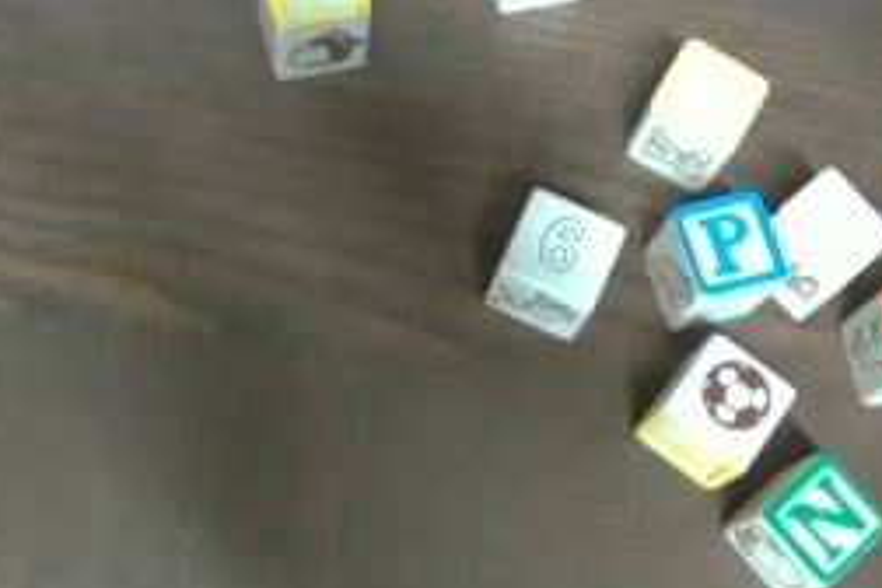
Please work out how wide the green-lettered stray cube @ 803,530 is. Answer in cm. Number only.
3.8

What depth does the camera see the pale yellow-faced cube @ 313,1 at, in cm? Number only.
34.0

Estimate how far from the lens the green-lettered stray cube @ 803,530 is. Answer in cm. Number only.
32.1

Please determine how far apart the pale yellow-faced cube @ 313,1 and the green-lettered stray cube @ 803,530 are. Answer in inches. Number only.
8.3

